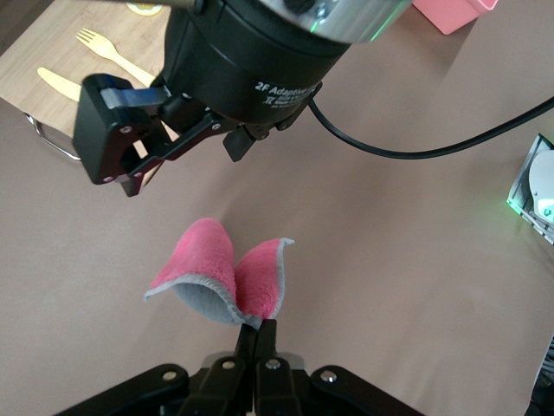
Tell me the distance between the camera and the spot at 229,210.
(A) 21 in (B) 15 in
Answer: (A) 21 in
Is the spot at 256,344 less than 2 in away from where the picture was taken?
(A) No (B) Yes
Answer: (A) No
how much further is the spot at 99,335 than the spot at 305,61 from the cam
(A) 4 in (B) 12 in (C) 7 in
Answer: (B) 12 in
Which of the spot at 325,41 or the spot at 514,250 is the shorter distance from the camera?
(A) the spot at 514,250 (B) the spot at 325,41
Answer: (B) the spot at 325,41
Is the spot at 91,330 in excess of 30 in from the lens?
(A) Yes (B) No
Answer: (B) No
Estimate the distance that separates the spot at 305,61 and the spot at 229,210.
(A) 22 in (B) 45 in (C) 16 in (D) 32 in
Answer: (C) 16 in
